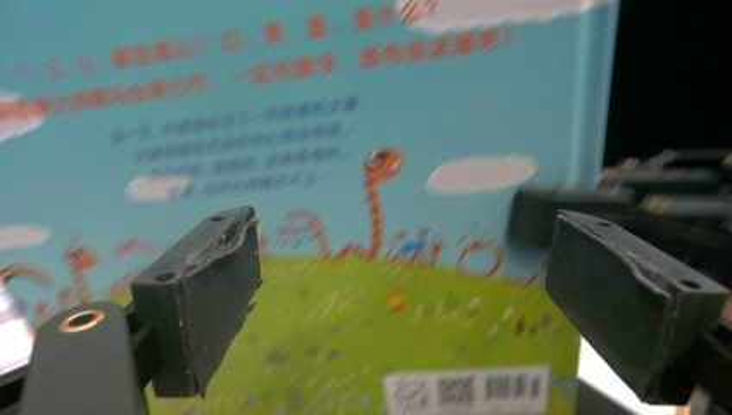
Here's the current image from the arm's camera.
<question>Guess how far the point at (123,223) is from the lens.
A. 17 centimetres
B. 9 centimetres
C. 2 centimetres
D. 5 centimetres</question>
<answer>A.</answer>
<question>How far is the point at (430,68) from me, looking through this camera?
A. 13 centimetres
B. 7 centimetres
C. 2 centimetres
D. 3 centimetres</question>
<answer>A.</answer>
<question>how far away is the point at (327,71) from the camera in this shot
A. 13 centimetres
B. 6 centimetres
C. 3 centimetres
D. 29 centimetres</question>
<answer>A.</answer>
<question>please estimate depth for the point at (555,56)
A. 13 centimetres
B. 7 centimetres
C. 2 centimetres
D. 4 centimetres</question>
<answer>A.</answer>
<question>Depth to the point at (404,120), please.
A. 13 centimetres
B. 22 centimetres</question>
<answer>A.</answer>
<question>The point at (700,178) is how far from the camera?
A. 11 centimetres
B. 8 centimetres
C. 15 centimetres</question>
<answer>C.</answer>
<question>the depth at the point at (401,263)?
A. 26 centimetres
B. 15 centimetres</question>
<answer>B.</answer>
